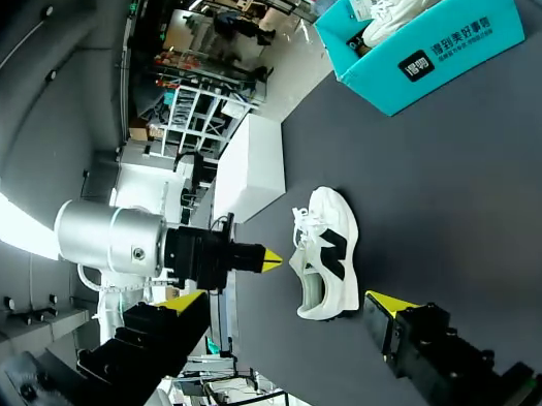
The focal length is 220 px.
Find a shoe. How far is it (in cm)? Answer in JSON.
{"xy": [325, 227], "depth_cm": 44.0}
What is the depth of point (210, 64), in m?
2.745
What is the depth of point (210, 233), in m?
0.312
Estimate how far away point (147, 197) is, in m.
4.017
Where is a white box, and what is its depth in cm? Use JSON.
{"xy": [249, 173], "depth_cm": 64.8}
